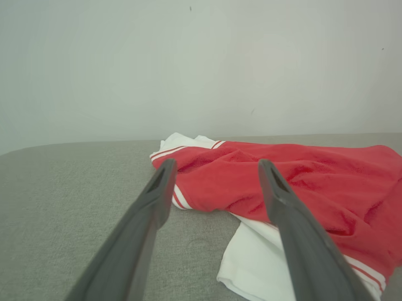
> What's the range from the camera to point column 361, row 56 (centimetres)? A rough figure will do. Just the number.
58
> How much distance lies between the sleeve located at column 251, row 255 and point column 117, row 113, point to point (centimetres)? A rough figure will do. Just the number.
51
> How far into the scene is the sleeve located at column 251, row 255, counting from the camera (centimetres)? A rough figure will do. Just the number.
19
